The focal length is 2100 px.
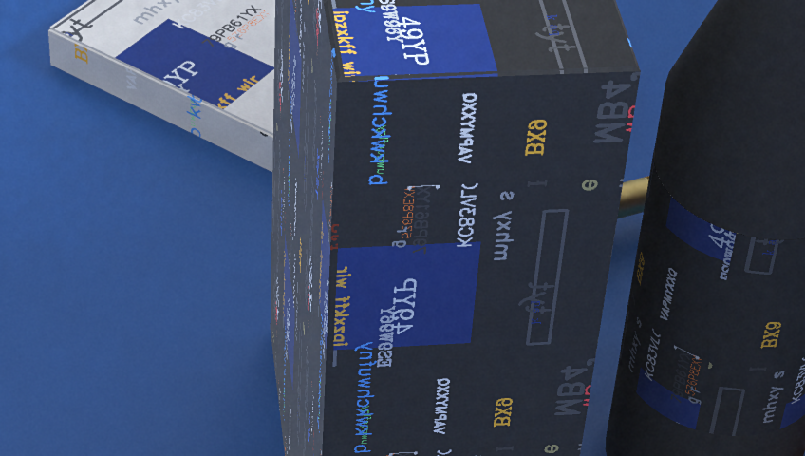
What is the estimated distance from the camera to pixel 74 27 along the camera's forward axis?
775 mm

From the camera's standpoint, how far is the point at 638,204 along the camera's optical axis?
0.716 meters

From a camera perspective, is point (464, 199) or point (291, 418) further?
point (291, 418)

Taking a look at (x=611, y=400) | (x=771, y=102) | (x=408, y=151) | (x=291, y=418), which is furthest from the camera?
(x=611, y=400)

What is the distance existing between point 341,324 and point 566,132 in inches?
2.83

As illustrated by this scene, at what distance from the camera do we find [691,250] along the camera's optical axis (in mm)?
567

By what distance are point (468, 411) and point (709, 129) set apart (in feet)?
0.329

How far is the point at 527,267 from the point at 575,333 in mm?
26

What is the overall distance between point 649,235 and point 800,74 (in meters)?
0.075

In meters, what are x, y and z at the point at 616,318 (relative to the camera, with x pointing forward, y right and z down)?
(0.696, 0.071, 0.030)

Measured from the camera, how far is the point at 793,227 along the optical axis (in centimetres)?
55.2

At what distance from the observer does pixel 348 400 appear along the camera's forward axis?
0.501 meters

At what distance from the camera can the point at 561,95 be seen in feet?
1.470

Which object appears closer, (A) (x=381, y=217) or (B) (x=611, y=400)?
(A) (x=381, y=217)

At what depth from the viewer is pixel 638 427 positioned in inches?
24.41

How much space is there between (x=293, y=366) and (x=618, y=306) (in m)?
0.151

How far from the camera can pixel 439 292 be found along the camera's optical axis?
1.580 feet

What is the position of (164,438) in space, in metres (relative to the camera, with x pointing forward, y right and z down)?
(0.645, -0.073, 0.064)

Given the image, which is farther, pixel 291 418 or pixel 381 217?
pixel 291 418

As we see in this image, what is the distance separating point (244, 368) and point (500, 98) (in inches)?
9.65

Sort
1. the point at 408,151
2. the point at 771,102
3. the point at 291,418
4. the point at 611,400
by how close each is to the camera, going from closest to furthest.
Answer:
the point at 408,151 < the point at 771,102 < the point at 291,418 < the point at 611,400

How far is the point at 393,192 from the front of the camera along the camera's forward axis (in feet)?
1.509

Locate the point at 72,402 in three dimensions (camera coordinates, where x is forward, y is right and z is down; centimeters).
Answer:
(65.5, -10.3, 5.4)
